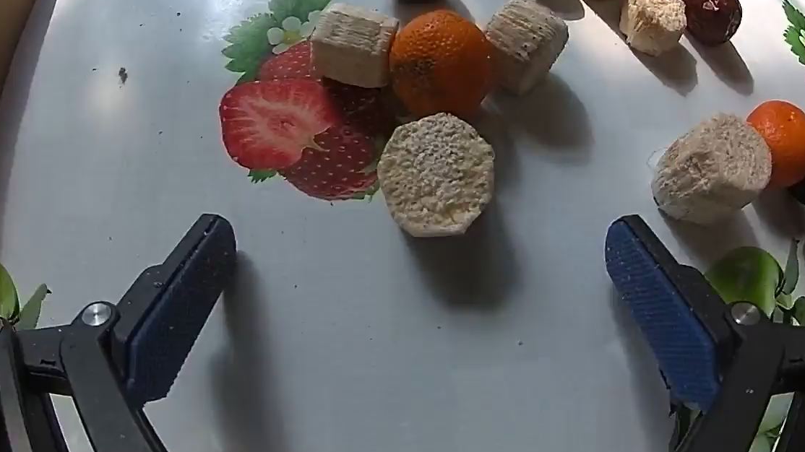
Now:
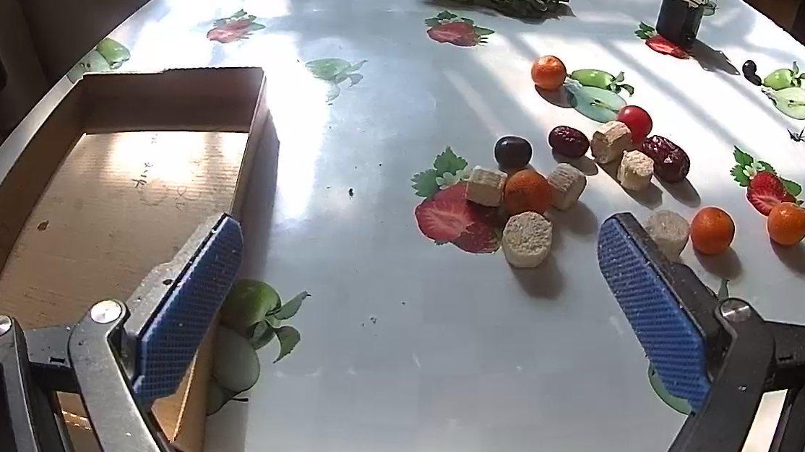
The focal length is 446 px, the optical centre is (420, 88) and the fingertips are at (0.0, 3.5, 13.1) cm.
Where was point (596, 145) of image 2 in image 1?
out of view
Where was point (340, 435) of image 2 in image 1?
out of view
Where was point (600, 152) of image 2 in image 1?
out of view
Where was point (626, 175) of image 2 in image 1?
[638, 26]
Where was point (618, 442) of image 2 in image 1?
out of view
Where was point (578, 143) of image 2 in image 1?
out of view
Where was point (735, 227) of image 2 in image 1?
out of view
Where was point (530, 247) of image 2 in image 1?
[441, 209]
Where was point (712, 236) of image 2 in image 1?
[787, 157]
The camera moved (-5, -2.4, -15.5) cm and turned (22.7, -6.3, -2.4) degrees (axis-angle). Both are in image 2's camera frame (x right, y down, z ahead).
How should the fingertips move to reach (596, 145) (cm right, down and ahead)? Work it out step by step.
Match in image 1: out of view, so can't triangulate
Depth by eye ≈ 32.3 cm
Right of the camera ≈ 13.6 cm
Down from the camera ≈ 4.4 cm
Offset = (right, down, depth) - fingertips = (13.6, 4.4, 32.3) - (0.0, 3.5, 13.1) = (13.6, 0.9, 19.2) cm
Between the fingers? no
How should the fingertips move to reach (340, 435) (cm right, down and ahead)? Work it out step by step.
Match in image 1: out of view, so can't triangulate
Depth by eye ≈ 16.2 cm
Right of the camera ≈ -3.8 cm
Down from the camera ≈ 16.6 cm
Offset = (right, down, depth) - fingertips = (-3.8, 16.6, 16.2) - (0.0, 3.5, 13.1) = (-3.8, 13.1, 3.1) cm
Between the fingers? no
